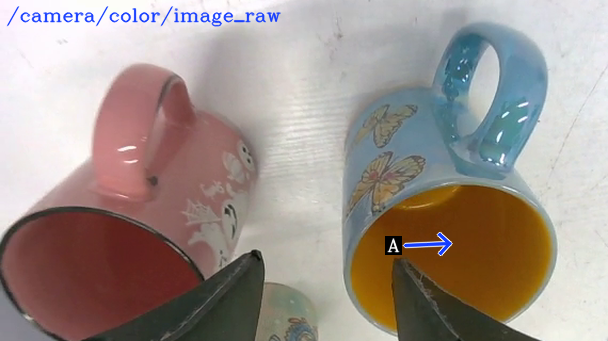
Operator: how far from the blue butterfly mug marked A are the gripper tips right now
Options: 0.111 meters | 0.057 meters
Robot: 0.111 meters
